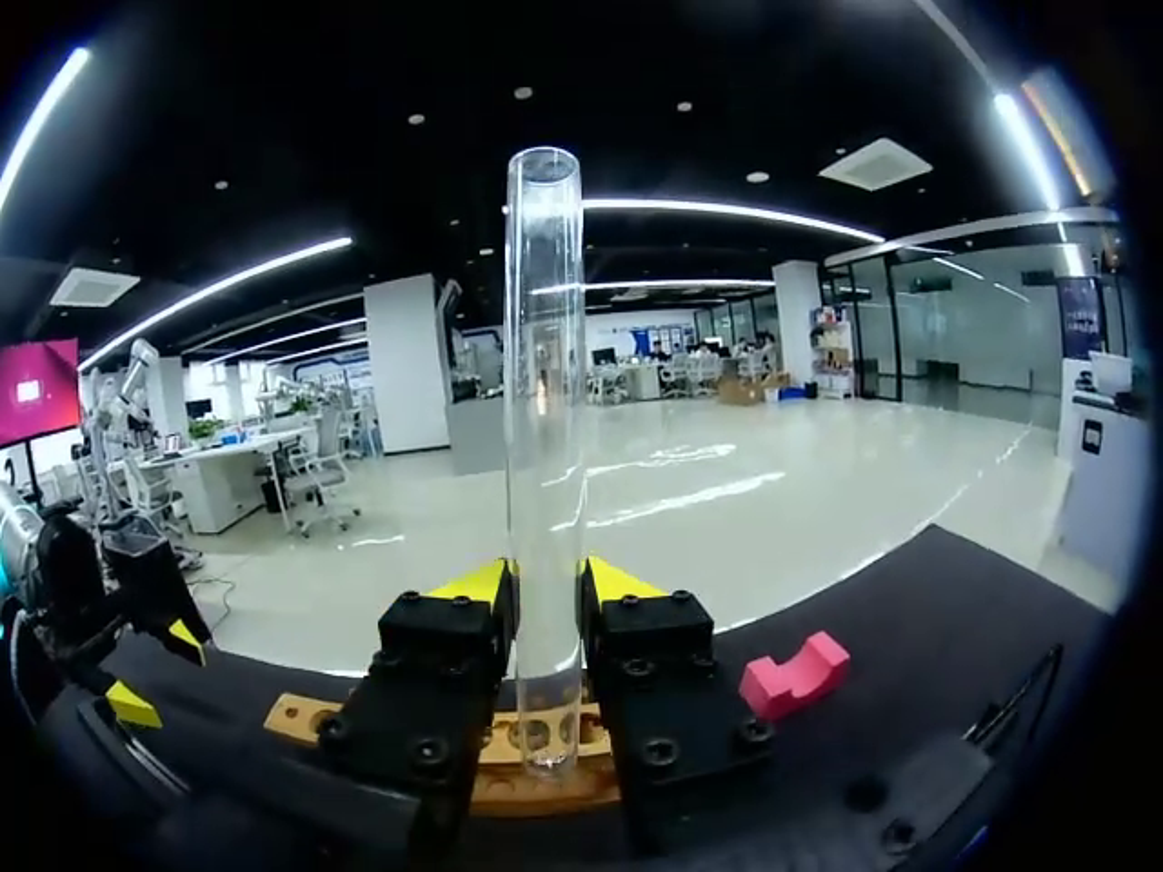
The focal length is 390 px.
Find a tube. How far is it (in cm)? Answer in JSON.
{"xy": [542, 235], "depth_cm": 8.9}
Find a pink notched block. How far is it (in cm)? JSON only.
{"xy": [776, 689], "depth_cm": 18.3}
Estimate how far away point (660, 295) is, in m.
5.187
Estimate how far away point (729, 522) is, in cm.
215.3
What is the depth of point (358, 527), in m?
2.578
